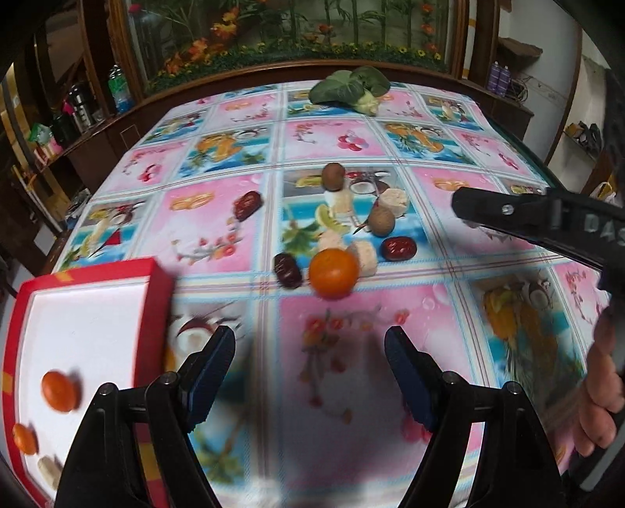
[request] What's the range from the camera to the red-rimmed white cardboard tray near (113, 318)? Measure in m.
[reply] Estimated at 0.143 meters.
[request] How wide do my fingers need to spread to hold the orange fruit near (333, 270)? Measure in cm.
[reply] Around 3.1 centimeters across.
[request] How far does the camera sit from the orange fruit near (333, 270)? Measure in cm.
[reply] Roughly 14.5 centimeters from the viewpoint.
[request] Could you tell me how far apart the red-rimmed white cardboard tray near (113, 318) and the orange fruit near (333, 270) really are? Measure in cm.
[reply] That's roughly 17.6 centimeters.
